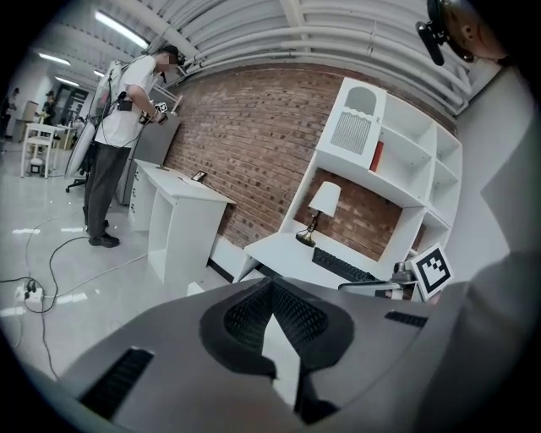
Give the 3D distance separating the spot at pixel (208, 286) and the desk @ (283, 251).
93.1 cm

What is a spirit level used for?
A spirit level is used to check whether a surface is perfectly horizontal or vertical.

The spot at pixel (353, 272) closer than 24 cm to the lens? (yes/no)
no

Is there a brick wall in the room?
Yes, there is a brick wall behind the furniture.

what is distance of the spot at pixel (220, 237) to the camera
122.7 cm

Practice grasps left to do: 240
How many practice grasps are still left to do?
There are 240 practice grasps left to do.

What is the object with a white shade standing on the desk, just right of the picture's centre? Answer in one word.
Lamp

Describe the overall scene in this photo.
This is a wide, fisheye view of an indoor room with a brick wall, white furniture and a shiny floor, seen from above a gripper. A person in a white top and dark trousers stands on the left, wearing gear on their back. More furniture and other people can be seen in the far left background.

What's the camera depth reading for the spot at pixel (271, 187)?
104.5 cm

